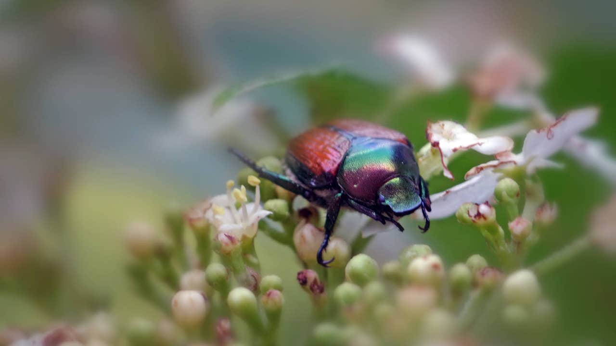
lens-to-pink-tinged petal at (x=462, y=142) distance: 6.7 centimetres
